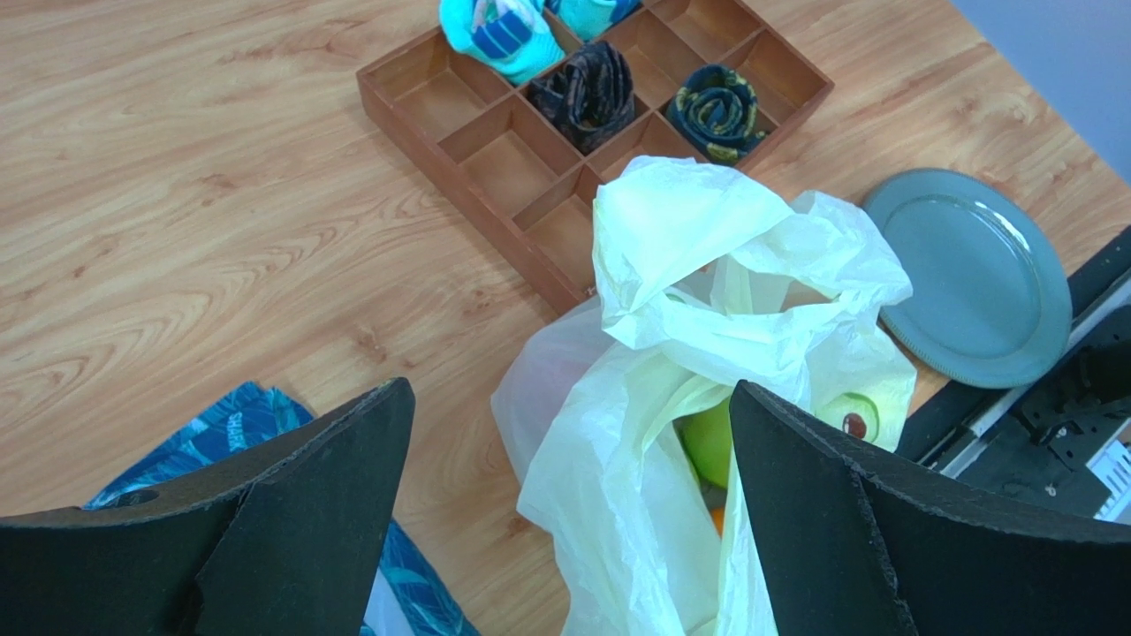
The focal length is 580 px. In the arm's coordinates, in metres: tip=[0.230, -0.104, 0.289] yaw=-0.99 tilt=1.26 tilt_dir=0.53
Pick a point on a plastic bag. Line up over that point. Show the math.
Plastic bag: pixel (661, 579)
Going straight down, the gripper lands at: (543, 441)
Gap right in the picture ~ 0.039 m
Gap up in the picture ~ -0.046 m
Picture right, in the arm's axes = (cos(yaw), sin(yaw)) = (cos(-0.99), sin(-0.99)) = (0.549, -0.836)
Picture up, in the arm's axes = (-sin(yaw), cos(yaw)) = (0.836, 0.549)
Move = gap right * picture right + gap up * picture up = 0.039 * (0.549, -0.836) + (-0.046) * (0.836, 0.549) = (-0.017, -0.058) m
New position = tip + move = (0.230, -0.104) + (-0.017, -0.058) = (0.213, -0.162) m
Distance to move = sqrt((-0.017)**2 + (-0.058)**2) = 0.060 m
Already lined up (within 0.02 m)? 0.060 >= 0.02, so no
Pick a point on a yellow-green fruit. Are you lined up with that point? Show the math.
Yellow-green fruit: pixel (709, 425)
Going straight down, the gripper lands at: (543, 441)
Gap right in the picture ~ 0.124 m
Gap up in the picture ~ 0.041 m
Picture right, in the arm's axes = (cos(yaw), sin(yaw)) = (cos(-0.99), sin(-0.99)) = (0.549, -0.836)
Picture up, in the arm's axes = (-sin(yaw), cos(yaw)) = (0.836, 0.549)
Move = gap right * picture right + gap up * picture up = 0.124 * (0.549, -0.836) + 0.041 * (0.836, 0.549) = (0.102, -0.081) m
New position = tip + move = (0.230, -0.104) + (0.102, -0.081) = (0.332, -0.185) m
Distance to move = sqrt(0.102**2 + (-0.081)**2) = 0.130 m
Lined up (within 0.02 m)? 0.130 >= 0.02, so no
